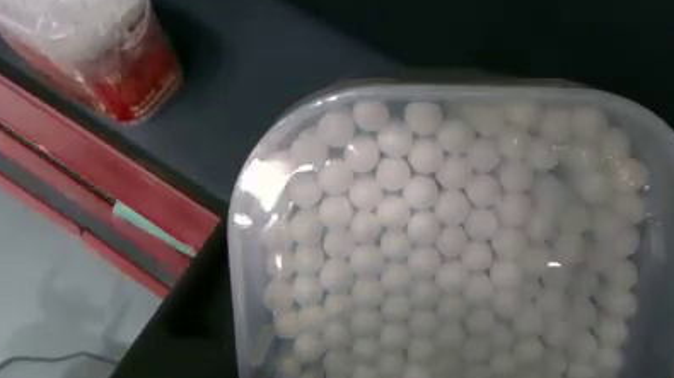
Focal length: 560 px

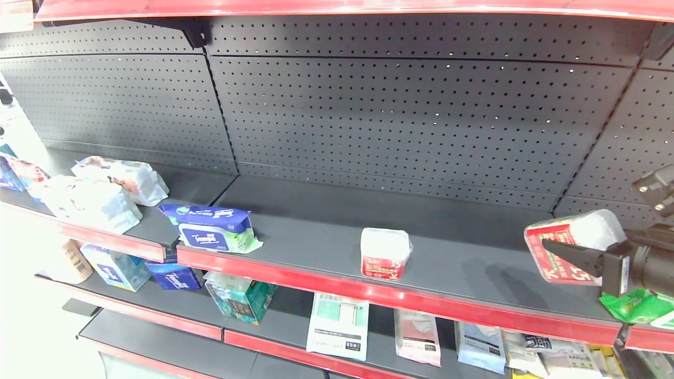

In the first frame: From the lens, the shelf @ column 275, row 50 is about 14.3 inches away.
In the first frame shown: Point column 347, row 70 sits 14.0 inches from the camera.
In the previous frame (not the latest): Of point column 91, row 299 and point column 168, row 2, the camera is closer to point column 168, row 2.
